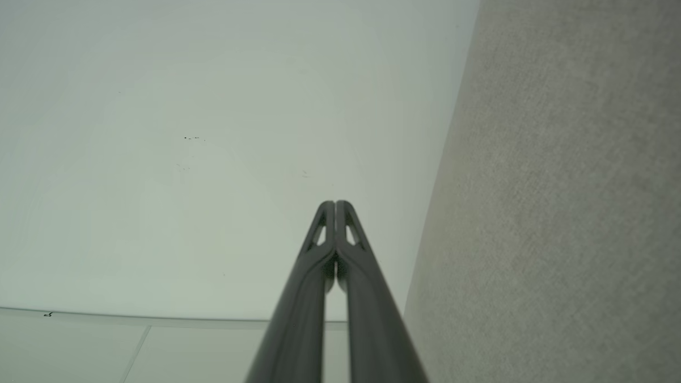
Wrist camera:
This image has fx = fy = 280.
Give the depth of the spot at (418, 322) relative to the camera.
about 47.6 centimeters
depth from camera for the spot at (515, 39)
about 21.7 centimeters
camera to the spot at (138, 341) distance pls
about 74.8 centimeters
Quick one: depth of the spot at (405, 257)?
about 75.8 centimeters
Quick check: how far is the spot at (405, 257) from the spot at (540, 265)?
about 58.7 centimeters
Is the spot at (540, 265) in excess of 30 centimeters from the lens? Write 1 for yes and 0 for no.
0
